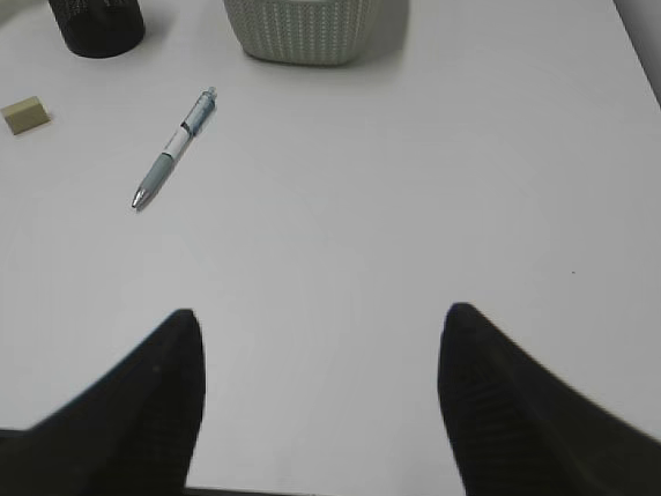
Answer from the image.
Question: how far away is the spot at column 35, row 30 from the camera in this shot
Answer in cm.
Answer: 56.4 centimeters

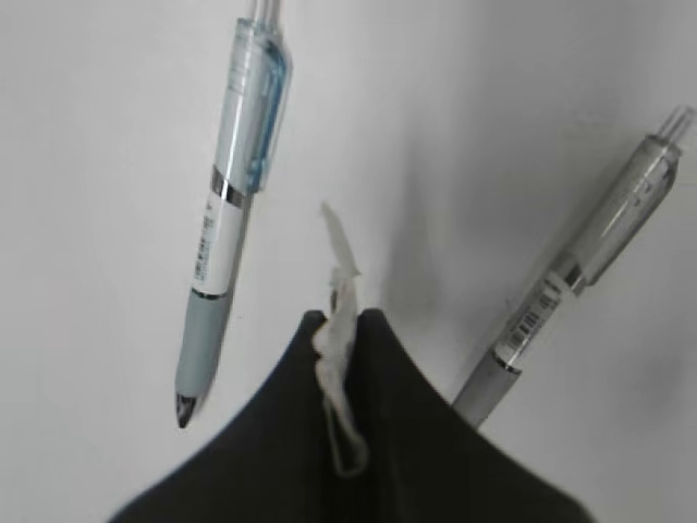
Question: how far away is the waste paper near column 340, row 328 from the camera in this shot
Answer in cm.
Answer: 10.7 centimeters

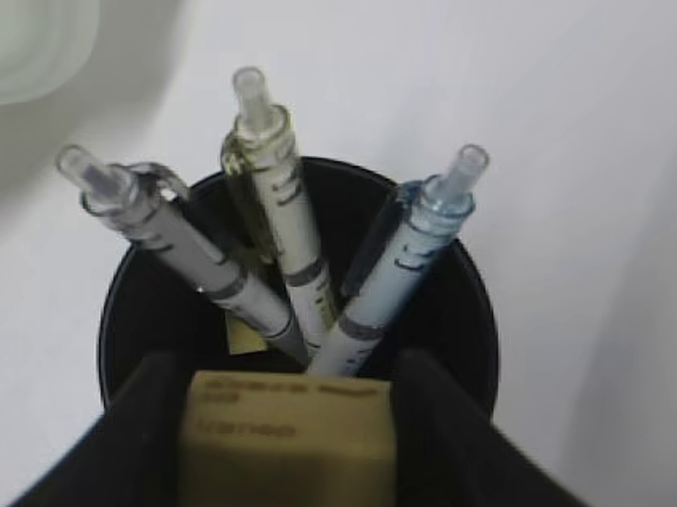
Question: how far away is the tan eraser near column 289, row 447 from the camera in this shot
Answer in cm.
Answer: 10.4 centimeters

